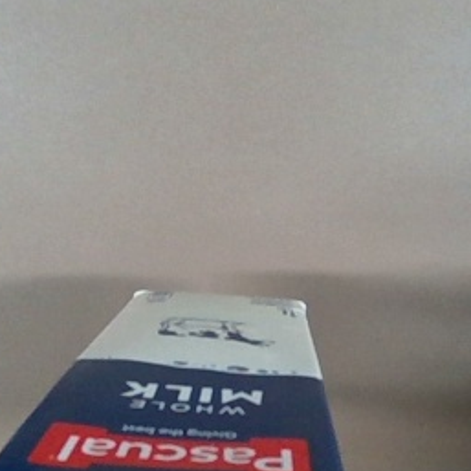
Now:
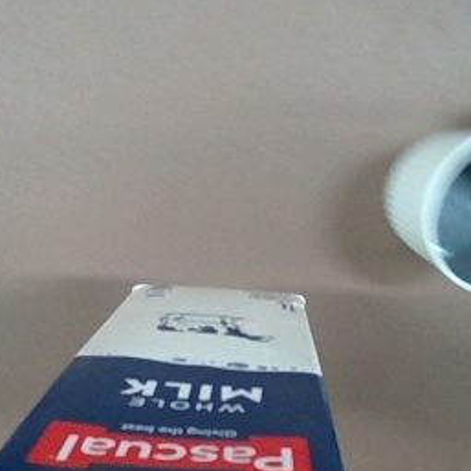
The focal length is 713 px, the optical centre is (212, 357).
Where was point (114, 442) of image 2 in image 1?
moved
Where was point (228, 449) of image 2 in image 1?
moved
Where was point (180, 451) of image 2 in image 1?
moved
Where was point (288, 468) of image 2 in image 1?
moved
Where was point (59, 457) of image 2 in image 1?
moved
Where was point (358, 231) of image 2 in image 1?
out of view
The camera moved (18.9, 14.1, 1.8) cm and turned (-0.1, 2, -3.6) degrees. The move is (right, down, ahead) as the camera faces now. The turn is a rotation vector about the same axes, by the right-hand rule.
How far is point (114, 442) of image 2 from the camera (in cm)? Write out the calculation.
Match in image 1: it moved, so can't triangulate
Estimated depth ≈ 15.3 cm
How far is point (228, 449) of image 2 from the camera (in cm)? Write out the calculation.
Match in image 1: it moved, so can't triangulate
Estimated depth ≈ 15.3 cm
